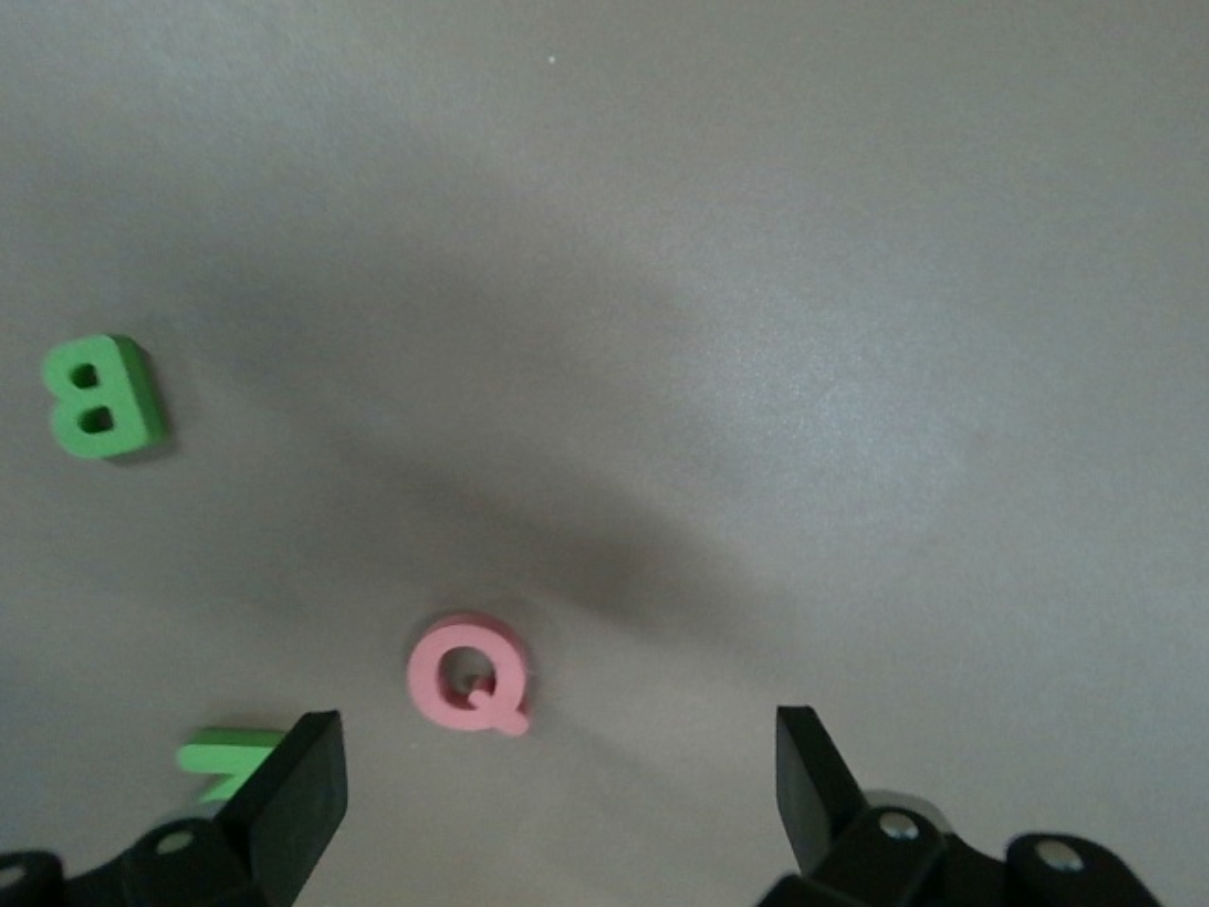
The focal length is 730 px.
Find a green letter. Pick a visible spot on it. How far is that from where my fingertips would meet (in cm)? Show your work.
Where the fingertips would meet: pixel (560, 722), depth ≈ 16.4 cm
Green letter: pixel (106, 414), depth ≈ 20.0 cm
Ahead = object depth - fingertip depth = 20.0 - 16.4 = 3.6 cm
Right of the fingertips ≈ -12.8 cm
Down from the fingertips ≈ -7.1 cm
Distance = sqrt(ahead^2 + right^2 + down^2) = sqrt(3.6^2 + (-12.8)^2 + (-7.1)^2) = 15.1 cm
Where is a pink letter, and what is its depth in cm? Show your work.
Position in the image: (493, 703)
Edge pixels: (408, 674), (526, 674)
Size in the image = 526 - 408 = 118 px
True size ≈ 3.3 cm
Depth = focal length * true size / size in the image = 730 * 3.3 / 118 = 20.4 cm
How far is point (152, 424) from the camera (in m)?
0.20
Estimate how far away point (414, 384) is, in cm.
19.9
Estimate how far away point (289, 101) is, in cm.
18.8
